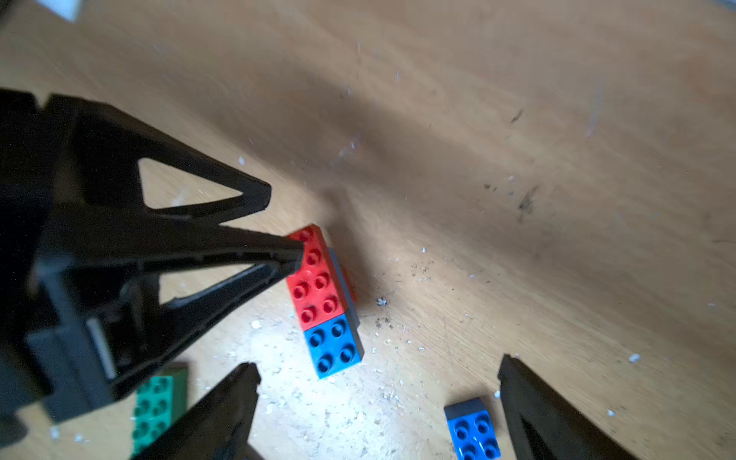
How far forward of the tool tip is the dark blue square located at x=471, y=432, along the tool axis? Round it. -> roughly 5 centimetres
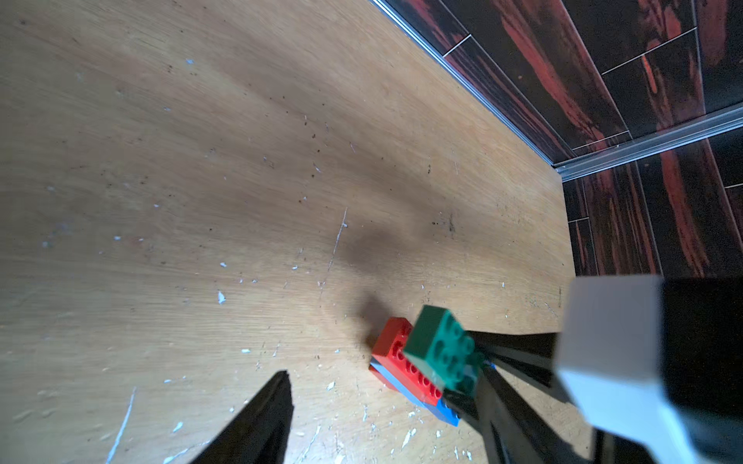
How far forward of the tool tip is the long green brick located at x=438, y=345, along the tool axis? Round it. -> roughly 5 centimetres
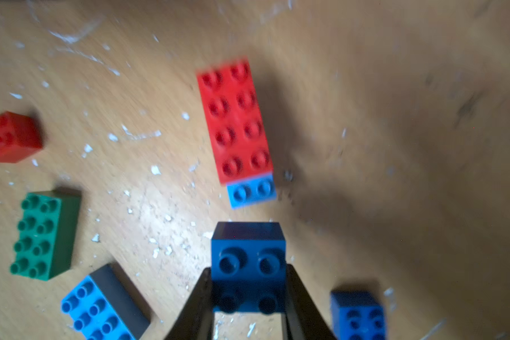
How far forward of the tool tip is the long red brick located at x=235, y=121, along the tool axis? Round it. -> roughly 5 centimetres
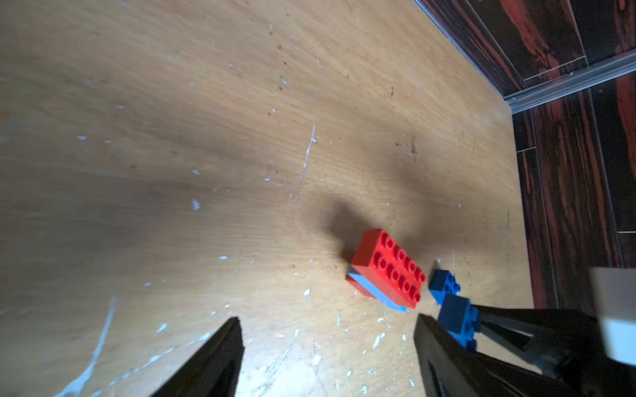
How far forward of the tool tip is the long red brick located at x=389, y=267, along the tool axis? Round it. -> roughly 7 centimetres
